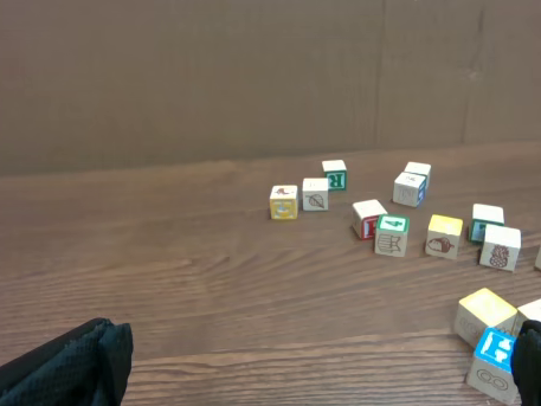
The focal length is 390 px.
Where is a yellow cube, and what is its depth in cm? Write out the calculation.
Position in the image: (485, 310)
Edge pixels: (453, 327), (511, 305)
Size in pixels = sqrt((511 - 453)**2 + (327 - 305)**2) = 62 px
Physical size ~ 4.5 cm
Distance = focal length * physical size / size in pixels = 390 * 4.5 / 62 = 28.3 cm
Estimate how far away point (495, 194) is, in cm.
48.7
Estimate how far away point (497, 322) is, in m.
0.270
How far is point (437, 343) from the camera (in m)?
0.293
